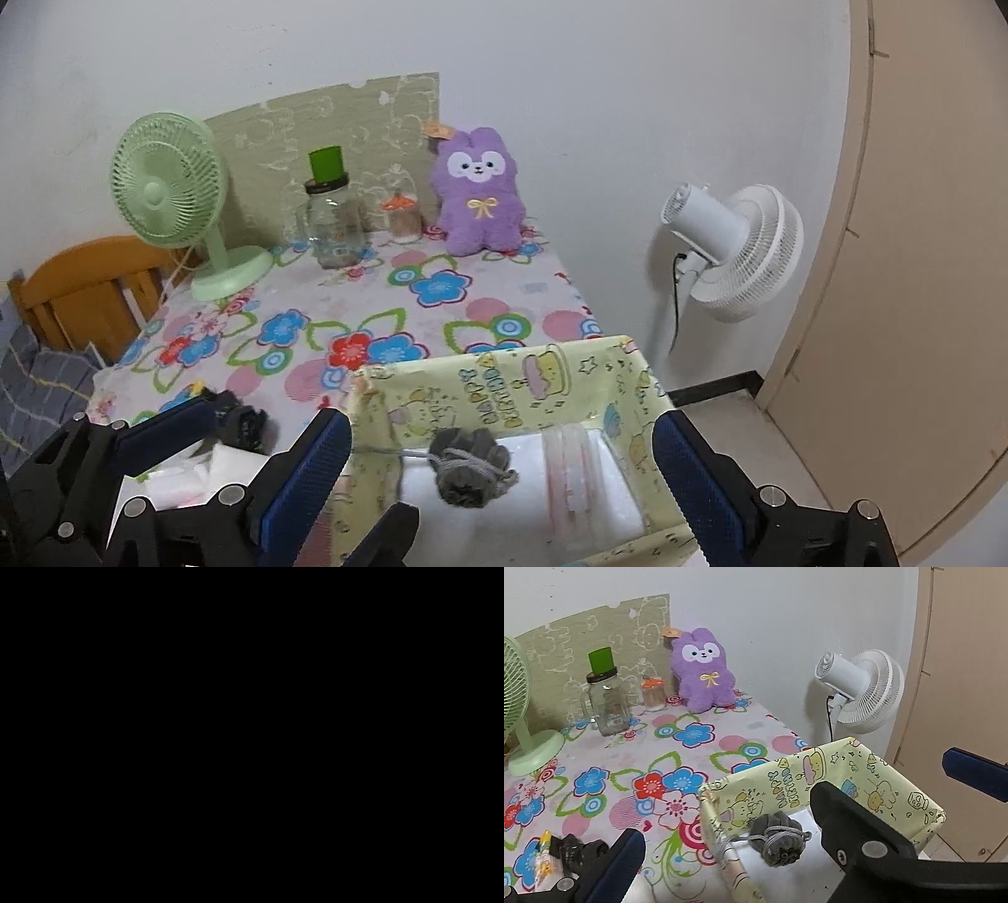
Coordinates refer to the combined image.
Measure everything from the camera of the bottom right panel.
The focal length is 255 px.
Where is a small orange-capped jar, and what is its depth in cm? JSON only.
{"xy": [654, 695], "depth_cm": 56.2}
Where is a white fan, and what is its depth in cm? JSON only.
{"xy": [864, 691], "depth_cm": 69.7}
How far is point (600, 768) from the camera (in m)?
0.409
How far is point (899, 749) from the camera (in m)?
1.187
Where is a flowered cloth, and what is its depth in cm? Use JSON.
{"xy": [622, 768], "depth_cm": 41.0}
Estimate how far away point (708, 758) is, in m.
0.429
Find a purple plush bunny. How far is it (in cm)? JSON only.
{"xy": [703, 671], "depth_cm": 54.4}
